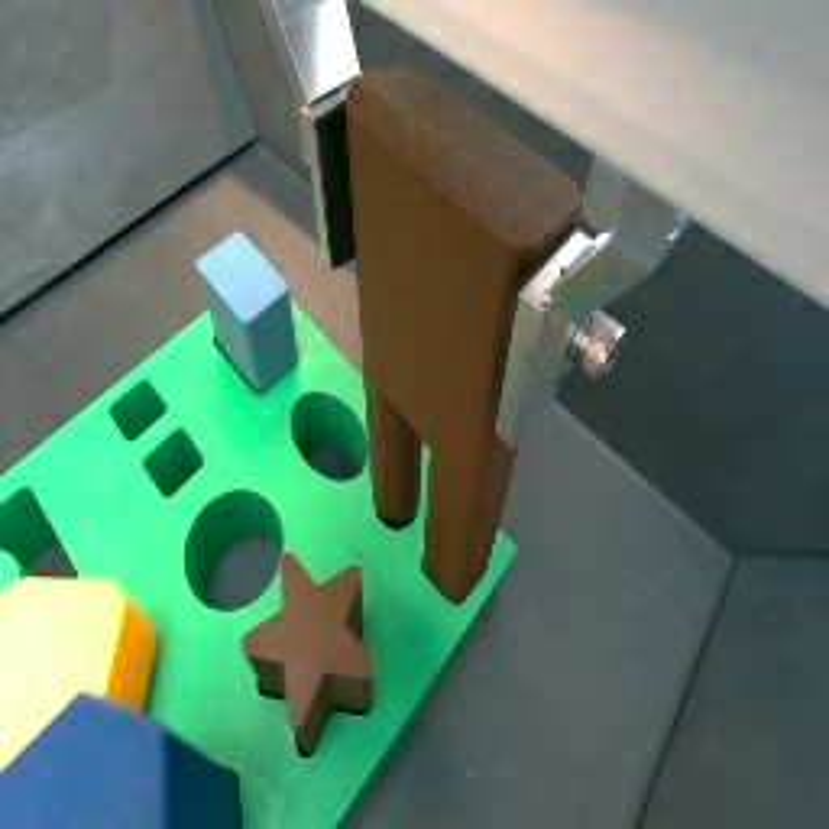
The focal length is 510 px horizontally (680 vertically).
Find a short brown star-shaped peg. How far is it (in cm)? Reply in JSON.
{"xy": [309, 655], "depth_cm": 20.3}
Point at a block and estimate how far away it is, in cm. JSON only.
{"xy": [247, 299], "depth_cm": 28.1}
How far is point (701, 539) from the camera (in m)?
0.35
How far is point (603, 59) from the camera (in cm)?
7.0
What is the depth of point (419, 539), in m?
0.28
